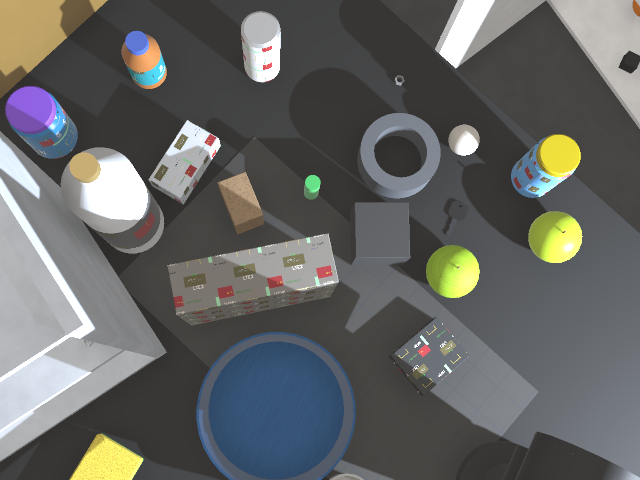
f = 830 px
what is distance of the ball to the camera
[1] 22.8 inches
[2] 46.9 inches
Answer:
2
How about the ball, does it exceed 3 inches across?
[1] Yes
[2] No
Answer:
2
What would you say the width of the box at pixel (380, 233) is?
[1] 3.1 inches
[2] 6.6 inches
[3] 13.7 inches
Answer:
1
